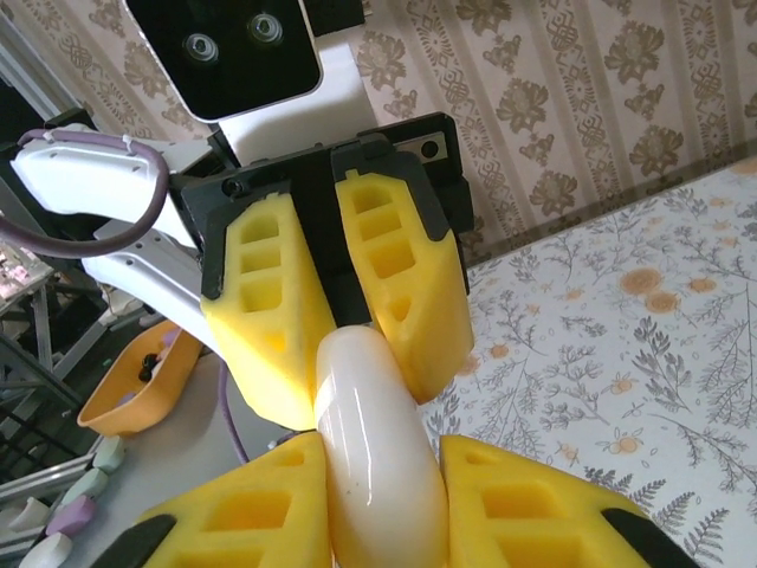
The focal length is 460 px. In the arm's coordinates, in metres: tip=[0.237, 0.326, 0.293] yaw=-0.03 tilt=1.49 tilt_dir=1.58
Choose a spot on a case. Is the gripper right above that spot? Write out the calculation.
Case: pixel (374, 457)
Spot straight below the gripper: (387, 459)
Error right in the picture ≈ 0.004 m
Error up in the picture ≈ -0.011 m
Picture right, in the arm's axes = (cos(yaw), sin(yaw)) = (cos(-0.03), sin(-0.03)) = (1.000, -0.030)
Picture up, in the arm's axes = (-sin(yaw), cos(yaw)) = (0.030, 1.000)
Move = error right × picture right + error up × picture up = 0.004 × (1.000, -0.030) + (-0.011) × (0.030, 1.000) = (0.004, -0.011) m
Target = tip + move = (0.237, 0.326) + (0.004, -0.011) = (0.241, 0.315) m
Distance to move = √(0.004² + (-0.011)²) = 0.012 m
Lined up (within 0.02 m)? 0.012 < 0.02, so yes
